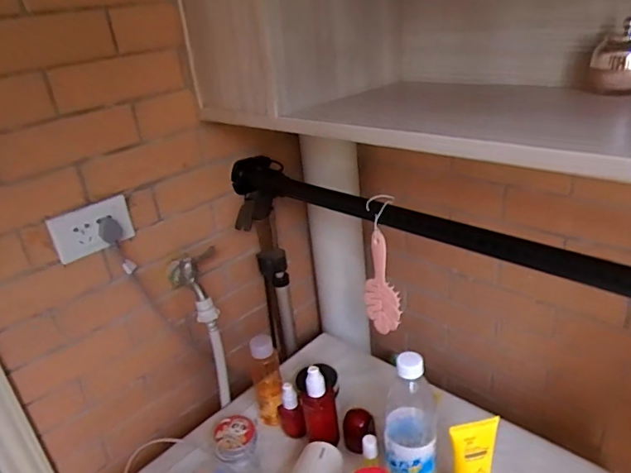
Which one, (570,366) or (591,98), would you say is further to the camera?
(570,366)

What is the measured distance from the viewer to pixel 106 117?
0.728 meters

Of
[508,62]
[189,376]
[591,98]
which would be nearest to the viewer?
[591,98]

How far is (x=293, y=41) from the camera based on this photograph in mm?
675

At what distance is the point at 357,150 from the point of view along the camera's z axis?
0.960 m

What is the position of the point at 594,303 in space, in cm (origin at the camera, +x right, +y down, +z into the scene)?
(45.6, 11.0, 78.4)

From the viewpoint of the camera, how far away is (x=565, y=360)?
2.844ft

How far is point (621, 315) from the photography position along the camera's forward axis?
757mm

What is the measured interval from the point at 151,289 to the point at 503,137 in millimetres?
641

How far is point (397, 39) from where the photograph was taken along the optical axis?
2.690ft

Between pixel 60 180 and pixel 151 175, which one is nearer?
pixel 60 180

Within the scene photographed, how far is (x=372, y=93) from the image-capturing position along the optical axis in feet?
2.635

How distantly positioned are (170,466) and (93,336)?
0.243 meters

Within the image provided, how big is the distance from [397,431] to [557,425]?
0.482 metres

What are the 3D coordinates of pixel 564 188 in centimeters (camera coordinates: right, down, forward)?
(38.1, -7.3, 73.6)

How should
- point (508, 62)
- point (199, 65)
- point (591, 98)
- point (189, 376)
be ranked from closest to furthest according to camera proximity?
point (591, 98) < point (508, 62) < point (199, 65) < point (189, 376)

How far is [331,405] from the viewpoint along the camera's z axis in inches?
28.57

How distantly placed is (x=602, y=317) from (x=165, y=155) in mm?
801

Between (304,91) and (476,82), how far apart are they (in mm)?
276

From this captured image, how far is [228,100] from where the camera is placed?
78.1cm

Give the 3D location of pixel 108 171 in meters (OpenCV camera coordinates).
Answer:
(-0.336, -0.105, 0.778)

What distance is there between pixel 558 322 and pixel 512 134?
377 mm

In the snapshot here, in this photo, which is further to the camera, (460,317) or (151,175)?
(460,317)
